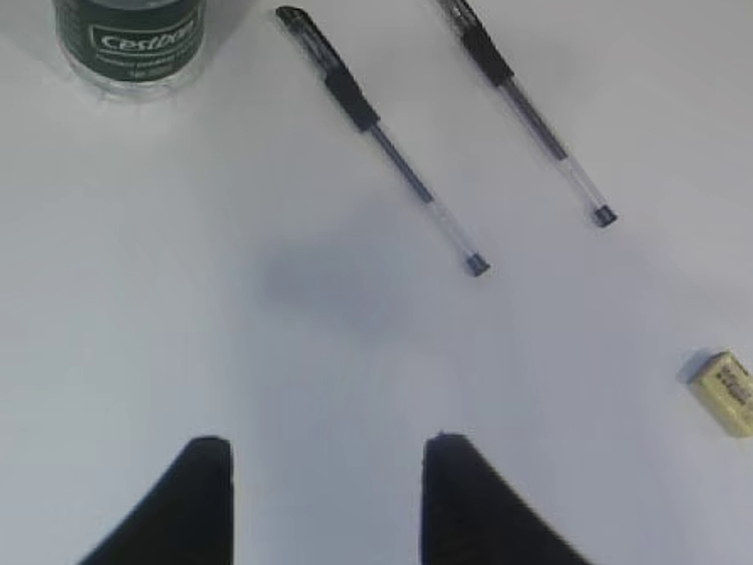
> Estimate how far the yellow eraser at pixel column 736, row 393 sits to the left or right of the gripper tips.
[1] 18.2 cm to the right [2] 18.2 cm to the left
[1]
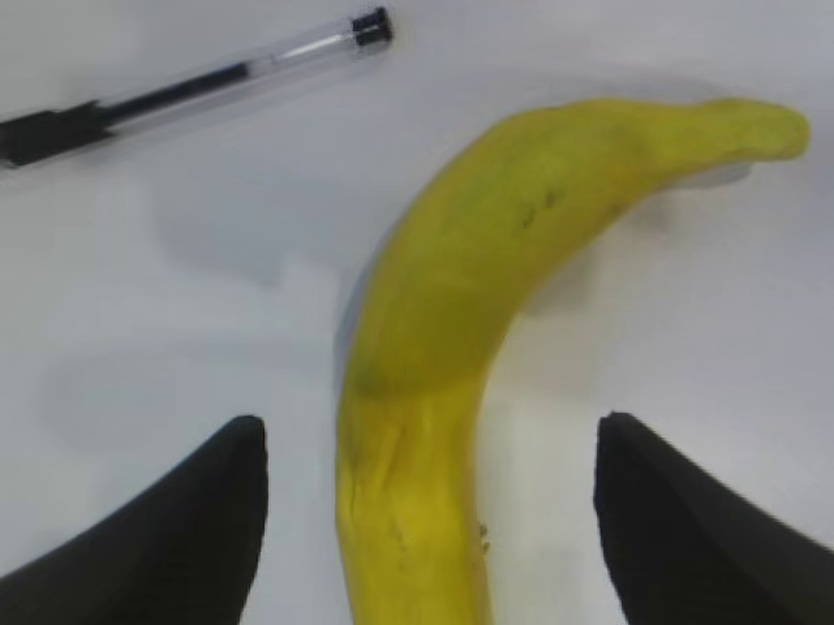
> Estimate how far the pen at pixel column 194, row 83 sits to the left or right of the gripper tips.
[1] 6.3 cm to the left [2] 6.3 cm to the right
[1]
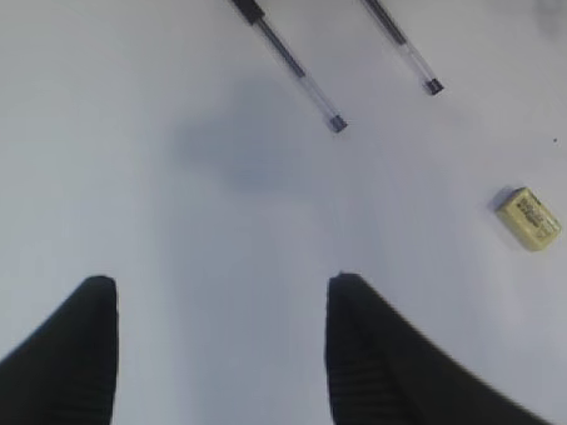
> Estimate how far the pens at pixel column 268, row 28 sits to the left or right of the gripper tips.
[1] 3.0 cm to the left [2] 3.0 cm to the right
[2]
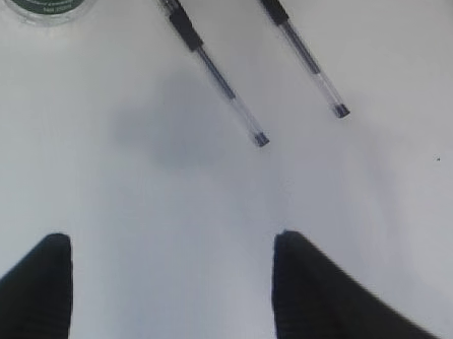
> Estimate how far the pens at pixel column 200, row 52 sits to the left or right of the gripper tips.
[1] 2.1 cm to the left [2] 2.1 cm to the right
[2]
